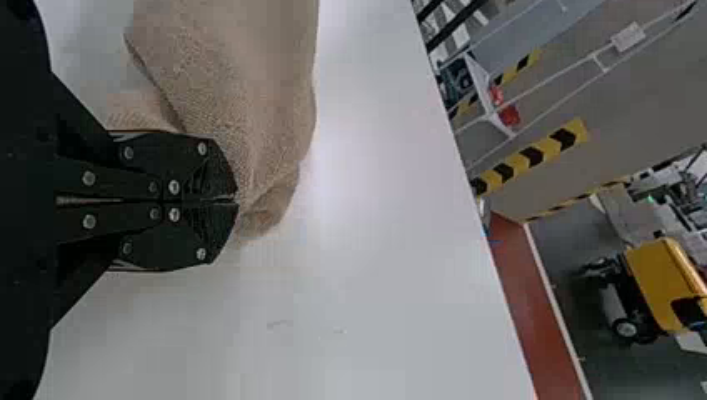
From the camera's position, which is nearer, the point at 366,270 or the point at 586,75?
the point at 366,270

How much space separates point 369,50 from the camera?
1.769 ft

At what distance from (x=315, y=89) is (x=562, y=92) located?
2.116 meters

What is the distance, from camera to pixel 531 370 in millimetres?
2004

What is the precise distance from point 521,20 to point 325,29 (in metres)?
2.293

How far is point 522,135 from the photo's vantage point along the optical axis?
2139 mm

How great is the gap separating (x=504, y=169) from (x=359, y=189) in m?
2.067

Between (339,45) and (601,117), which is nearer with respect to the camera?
(339,45)

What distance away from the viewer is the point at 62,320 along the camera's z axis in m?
0.168

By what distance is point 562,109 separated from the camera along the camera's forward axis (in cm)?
200.0

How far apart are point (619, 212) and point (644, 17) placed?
4849 mm

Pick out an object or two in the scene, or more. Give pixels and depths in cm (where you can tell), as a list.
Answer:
- table (392, 275): 33.3 cm
- brown towel (250, 82)

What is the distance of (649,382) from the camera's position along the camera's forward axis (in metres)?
3.271

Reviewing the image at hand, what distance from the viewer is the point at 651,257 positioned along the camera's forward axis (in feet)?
10.404

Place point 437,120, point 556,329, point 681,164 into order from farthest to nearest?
point 681,164
point 556,329
point 437,120

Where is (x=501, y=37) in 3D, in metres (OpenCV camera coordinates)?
(0.937, -1.063, 2.373)

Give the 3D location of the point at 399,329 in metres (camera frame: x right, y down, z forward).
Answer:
(0.034, 0.111, 0.306)

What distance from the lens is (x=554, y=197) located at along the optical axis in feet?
8.210
